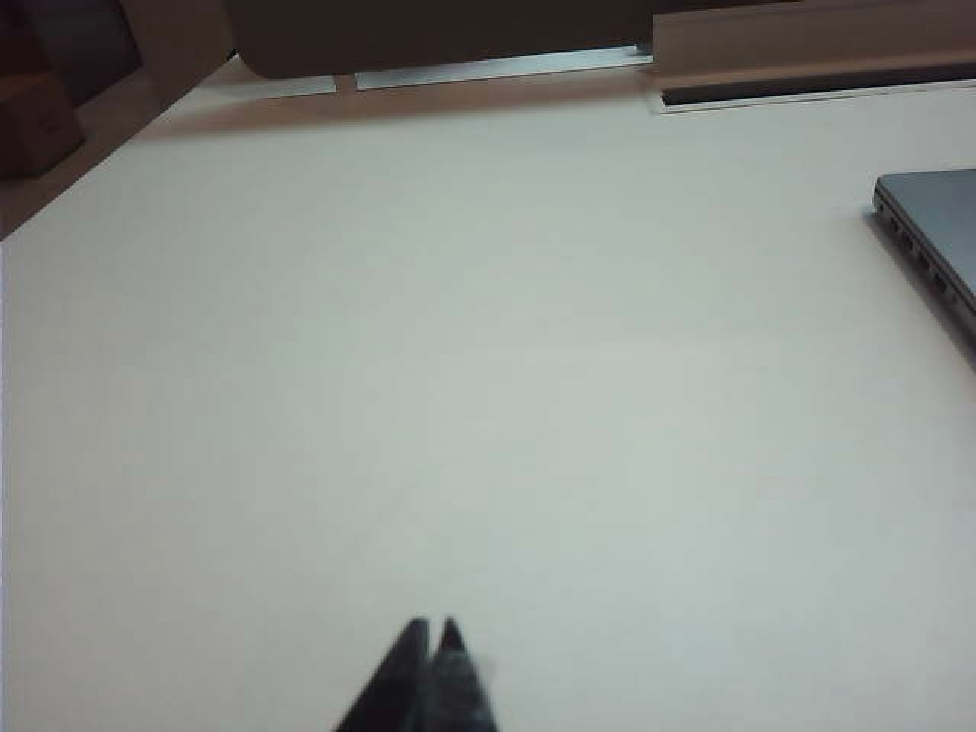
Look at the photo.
- Where does the laptop sit, left or right, with respect to the gripper? Answer in JSON.
- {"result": "right"}
- Measured only along the gripper's pointing direction, how far away from the fingertips is the laptop? (Unit: m) No need to be exact. Answer in JSON.
- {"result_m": 0.31}
